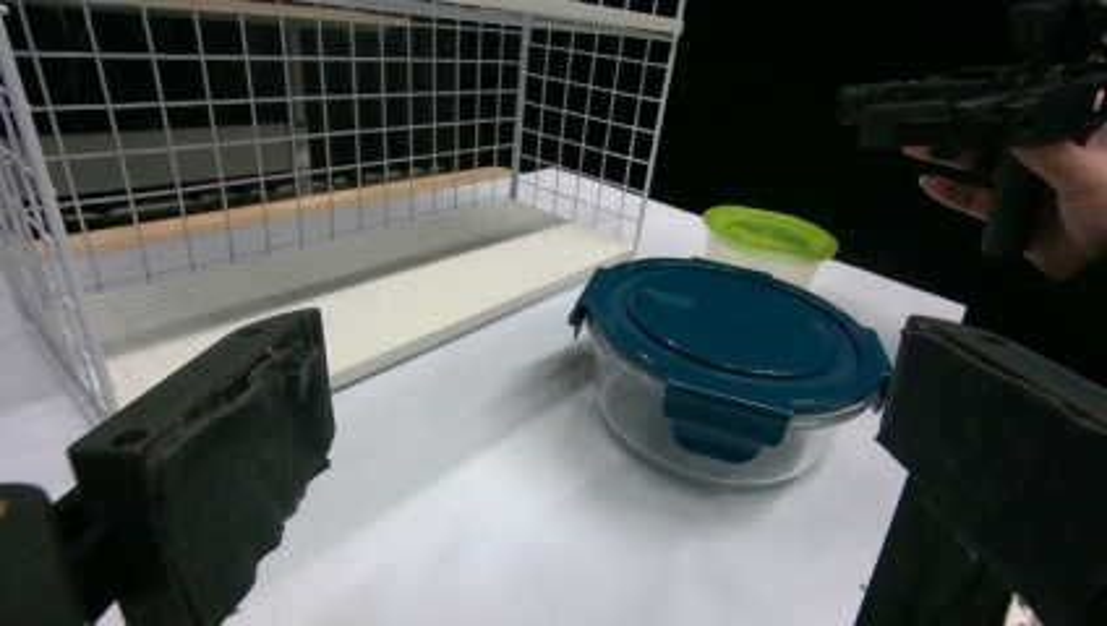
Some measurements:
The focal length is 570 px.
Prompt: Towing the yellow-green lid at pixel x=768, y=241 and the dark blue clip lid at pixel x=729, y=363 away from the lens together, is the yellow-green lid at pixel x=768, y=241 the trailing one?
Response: no

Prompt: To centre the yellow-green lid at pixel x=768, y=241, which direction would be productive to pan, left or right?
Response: right

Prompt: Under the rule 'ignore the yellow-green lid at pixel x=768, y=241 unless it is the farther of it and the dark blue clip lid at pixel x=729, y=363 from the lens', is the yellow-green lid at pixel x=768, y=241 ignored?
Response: no

